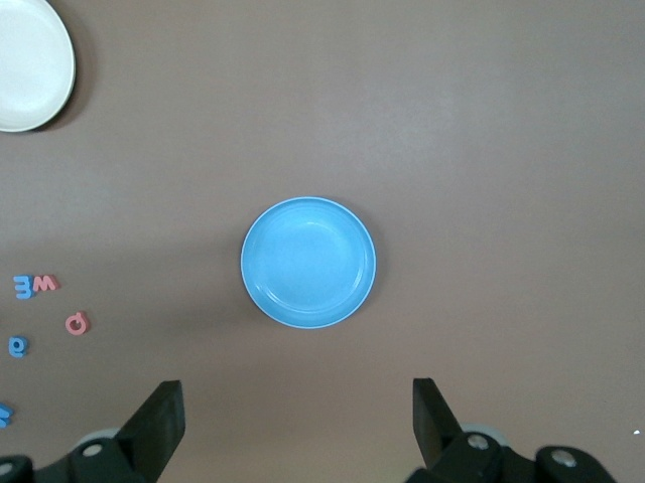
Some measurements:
- Depth of the surface at [323, 120] from the viewer? No need to be exact.
- 56 centimetres.
- Say whether the blue plate at pixel [308, 262] is located less than 30 centimetres from the camera that shot this. (yes/no)
- No.
- What's the distance to the surface at [271, 177] from the camera position? No need to be exact.
- 58 centimetres.
- What's the distance from my viewpoint to the cream plate at pixel [26, 60]? No need to be exact.
- 55 centimetres.
- Depth estimate for the surface at [541, 330], please. No need to be exact.
- 60 centimetres.
- Not the pixel distance, the real one: how far is the cream plate at pixel [26, 60] from the blue plate at pixel [308, 262]? No need to be exact.
- 49 centimetres.
